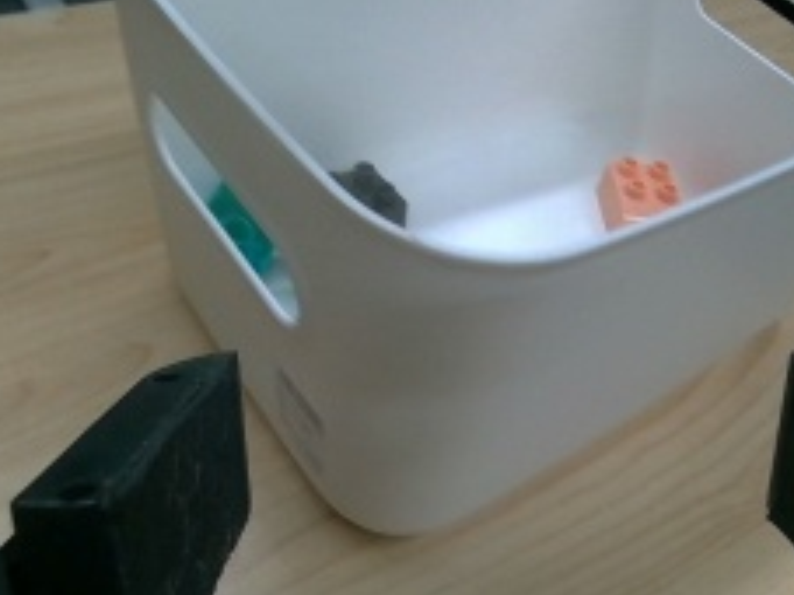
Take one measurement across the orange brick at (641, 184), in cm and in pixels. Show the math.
Physical size ~ 3.7 cm
Opposite edges: (599, 201), (671, 174)
Apparent size = sqrt((671 - 599)**2 + (201 - 174)**2) = 77 px
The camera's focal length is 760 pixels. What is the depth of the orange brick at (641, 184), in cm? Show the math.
Distance from the camera = focal length * physical size / apparent size = 760 * 3.7 / 77 = 36.5 cm
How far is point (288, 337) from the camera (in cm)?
20.1
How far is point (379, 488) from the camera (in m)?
0.224
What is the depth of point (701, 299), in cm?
22.0
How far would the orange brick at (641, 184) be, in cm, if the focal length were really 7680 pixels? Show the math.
Distance from the camera = focal length * physical size / apparent size = 7680 * 3.7 / 77 = 369.0 cm
